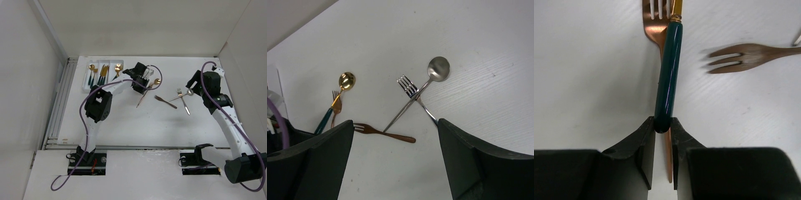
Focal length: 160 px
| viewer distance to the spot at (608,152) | 2.9 inches. |
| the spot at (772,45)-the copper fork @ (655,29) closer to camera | The copper fork @ (655,29). |
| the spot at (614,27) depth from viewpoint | 4.8 inches. |
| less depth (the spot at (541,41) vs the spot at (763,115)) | The spot at (541,41). |
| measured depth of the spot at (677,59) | 4.9 inches. |
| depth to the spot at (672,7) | 4.7 inches. |
